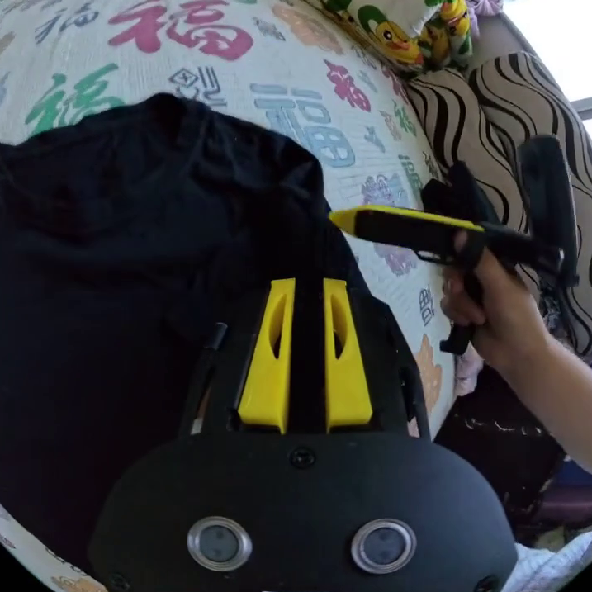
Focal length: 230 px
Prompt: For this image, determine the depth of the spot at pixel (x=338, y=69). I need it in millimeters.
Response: around 331 millimeters

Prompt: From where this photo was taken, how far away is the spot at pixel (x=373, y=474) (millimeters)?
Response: around 45 millimeters

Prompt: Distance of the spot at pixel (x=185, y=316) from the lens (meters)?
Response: around 0.172 meters

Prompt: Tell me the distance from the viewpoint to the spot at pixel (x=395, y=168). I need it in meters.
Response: around 0.396 meters

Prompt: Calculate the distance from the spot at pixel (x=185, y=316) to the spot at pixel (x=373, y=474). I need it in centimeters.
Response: around 16.7 centimeters

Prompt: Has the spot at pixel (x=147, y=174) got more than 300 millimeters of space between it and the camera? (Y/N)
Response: N

